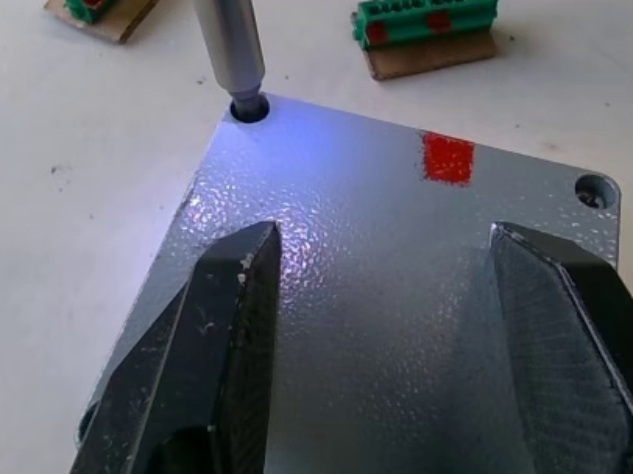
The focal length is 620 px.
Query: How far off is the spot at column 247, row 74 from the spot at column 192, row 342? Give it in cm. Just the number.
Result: 6
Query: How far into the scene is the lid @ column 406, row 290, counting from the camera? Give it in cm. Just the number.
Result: 10
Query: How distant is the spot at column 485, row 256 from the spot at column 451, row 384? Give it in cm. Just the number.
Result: 2
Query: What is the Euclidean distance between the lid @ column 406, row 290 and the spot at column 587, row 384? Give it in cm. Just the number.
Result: 4
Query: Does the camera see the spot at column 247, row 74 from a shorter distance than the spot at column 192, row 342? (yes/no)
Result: No.
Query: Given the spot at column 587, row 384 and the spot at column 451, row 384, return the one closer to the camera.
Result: spot at column 587, row 384
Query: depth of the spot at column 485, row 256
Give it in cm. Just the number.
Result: 10
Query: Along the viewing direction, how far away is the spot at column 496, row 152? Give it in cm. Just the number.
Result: 11
